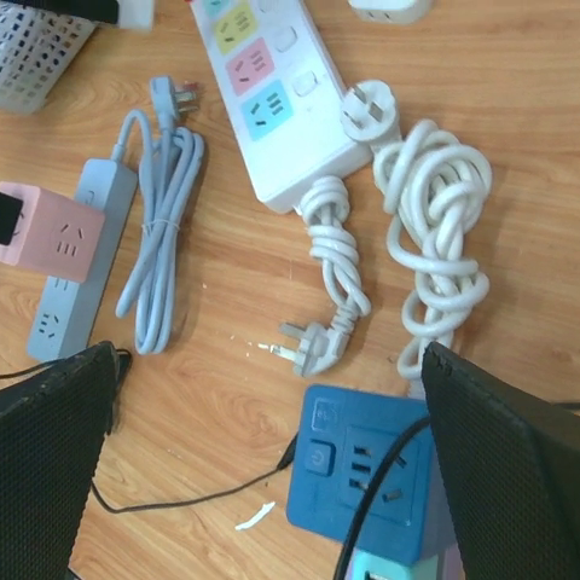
Question: If the gripper must move toward the plug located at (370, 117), should it shift right or left in the camera image?
Answer: right

Question: Suppose the image is rotated 180 degrees. Which of the pink socket block located at (53, 244) or the plug would end up nearer the top edge?
Answer: the pink socket block

Question: Which way, right or left, would the plug travel in the picture if someone kicked it straight away from the pink socket block located at (53, 244)?
Answer: right

Question: Rejecting the object shown lower in the frame, which of the pink socket block located at (53, 244) or the plug would be chosen?
Answer: the plug

